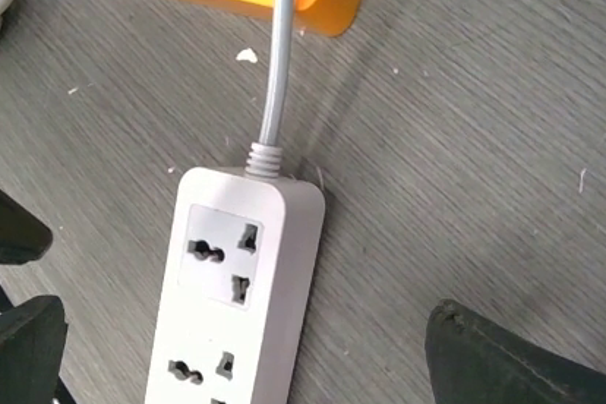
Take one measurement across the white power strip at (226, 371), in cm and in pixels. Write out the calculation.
Physical span ≈ 5.6 cm
Endpoints: (152, 358), (289, 383)
Span in pixels = √((289 - 152)² + (383 - 358)²) = 139 px
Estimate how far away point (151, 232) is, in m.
0.302
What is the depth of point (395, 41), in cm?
24.1
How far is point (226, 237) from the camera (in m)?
0.235
